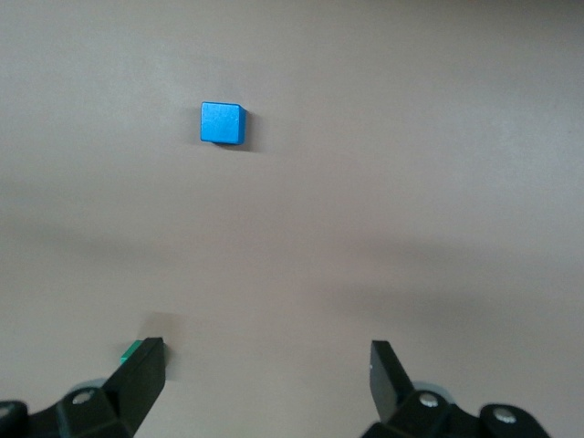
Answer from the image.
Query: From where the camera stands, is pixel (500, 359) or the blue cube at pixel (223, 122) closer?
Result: the blue cube at pixel (223, 122)
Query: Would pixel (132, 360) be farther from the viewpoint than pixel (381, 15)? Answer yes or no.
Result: no
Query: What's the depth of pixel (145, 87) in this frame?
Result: 49.0 cm
